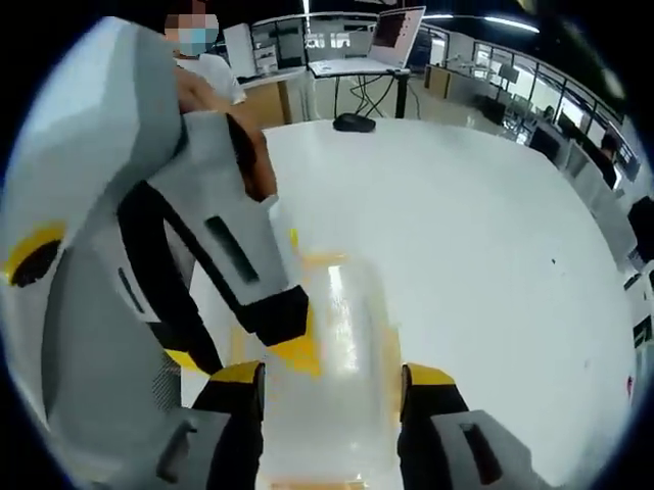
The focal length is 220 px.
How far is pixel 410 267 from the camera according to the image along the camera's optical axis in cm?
24.2

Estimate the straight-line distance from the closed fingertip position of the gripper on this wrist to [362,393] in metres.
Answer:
0.09

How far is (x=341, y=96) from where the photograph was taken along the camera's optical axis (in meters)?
2.13

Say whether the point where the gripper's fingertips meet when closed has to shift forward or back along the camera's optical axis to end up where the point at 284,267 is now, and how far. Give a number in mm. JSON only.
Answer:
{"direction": "back", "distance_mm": 62}

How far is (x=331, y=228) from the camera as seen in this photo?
280 mm

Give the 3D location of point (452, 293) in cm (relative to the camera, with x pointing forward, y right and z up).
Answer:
(22.0, 14.5, -3.9)

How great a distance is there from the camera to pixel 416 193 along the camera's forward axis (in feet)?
1.02

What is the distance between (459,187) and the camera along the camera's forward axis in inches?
12.66

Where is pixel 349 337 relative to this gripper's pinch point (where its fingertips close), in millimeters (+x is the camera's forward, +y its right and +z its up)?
(77, 10, -22)

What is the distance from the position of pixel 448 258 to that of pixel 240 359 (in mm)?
271

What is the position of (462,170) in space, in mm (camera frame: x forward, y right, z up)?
(351, 275, 183)

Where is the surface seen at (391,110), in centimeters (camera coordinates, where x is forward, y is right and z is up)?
(224.1, 83.7, 196.5)

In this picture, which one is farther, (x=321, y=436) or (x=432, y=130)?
(x=432, y=130)

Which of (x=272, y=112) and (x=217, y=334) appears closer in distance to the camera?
(x=217, y=334)

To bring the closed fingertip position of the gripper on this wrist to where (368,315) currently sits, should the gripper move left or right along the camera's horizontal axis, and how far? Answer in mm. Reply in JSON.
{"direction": "right", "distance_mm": 30}

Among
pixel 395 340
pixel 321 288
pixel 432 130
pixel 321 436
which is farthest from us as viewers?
pixel 432 130

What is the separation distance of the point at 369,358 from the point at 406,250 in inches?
5.40

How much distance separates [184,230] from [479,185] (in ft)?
1.50

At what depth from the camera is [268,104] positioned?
138.1cm

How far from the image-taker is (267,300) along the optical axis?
7.4cm

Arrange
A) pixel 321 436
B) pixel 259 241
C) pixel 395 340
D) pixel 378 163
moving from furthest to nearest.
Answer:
pixel 378 163
pixel 395 340
pixel 321 436
pixel 259 241

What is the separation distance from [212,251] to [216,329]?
0.20m

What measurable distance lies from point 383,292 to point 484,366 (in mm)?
151

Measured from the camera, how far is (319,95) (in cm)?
194.2

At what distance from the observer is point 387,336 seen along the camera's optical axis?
0.662ft

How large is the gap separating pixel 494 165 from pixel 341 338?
528 mm
